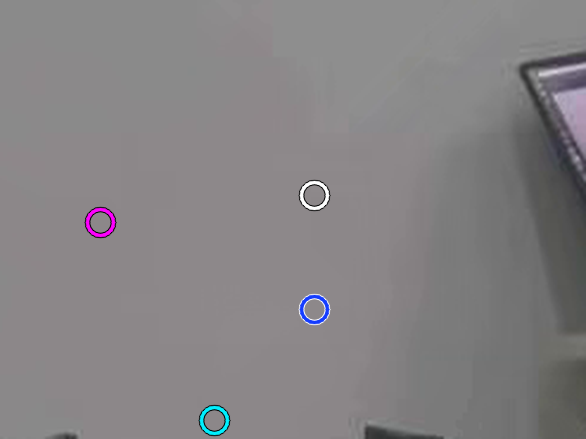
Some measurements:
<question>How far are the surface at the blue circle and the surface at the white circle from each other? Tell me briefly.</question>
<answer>It's about 102 millimetres.</answer>
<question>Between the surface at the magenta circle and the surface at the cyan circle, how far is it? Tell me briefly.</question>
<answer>Roughly 195 millimetres.</answer>
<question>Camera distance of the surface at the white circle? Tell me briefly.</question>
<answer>Estimated at 710 millimetres.</answer>
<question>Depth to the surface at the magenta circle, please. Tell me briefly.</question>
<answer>Its depth is about 657 millimetres.</answer>
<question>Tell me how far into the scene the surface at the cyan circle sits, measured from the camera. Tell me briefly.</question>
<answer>Somewhere near 651 millimetres.</answer>
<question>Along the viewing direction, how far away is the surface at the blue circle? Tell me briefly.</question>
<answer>Estimated at 691 millimetres.</answer>
